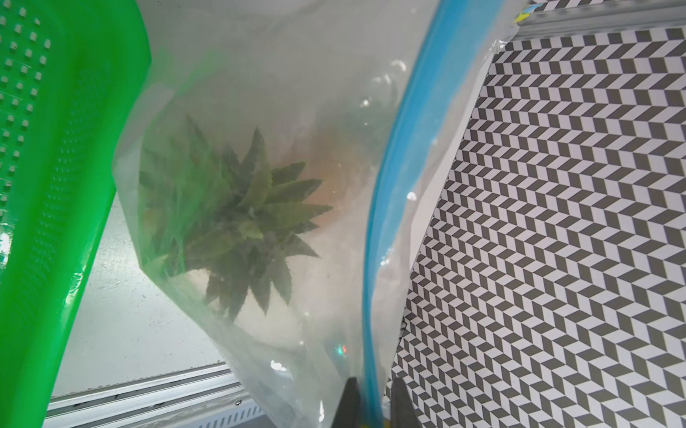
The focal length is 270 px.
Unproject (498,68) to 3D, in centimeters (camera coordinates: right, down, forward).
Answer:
(36.6, -31.9, 62.3)

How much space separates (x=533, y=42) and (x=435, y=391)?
0.798 metres

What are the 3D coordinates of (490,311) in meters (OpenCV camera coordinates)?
(0.336, 0.208, 0.574)

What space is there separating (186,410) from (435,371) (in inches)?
21.68

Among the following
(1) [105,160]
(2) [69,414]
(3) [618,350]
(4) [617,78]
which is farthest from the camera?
(4) [617,78]

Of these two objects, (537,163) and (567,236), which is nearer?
(567,236)

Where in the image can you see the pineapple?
(239, 212)

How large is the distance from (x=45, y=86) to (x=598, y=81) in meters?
0.772

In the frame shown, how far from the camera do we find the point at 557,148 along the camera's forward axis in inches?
20.58

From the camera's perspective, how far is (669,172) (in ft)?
1.336

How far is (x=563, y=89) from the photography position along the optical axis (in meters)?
0.527

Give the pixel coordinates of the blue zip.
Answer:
[395, 187]

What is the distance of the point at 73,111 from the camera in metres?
0.232

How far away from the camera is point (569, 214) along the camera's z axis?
49.5 centimetres

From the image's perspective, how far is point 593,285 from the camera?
45.3cm

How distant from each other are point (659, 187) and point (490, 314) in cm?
35.7

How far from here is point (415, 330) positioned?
0.704 meters

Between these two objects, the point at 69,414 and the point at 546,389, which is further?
the point at 546,389

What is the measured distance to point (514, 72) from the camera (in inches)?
23.58
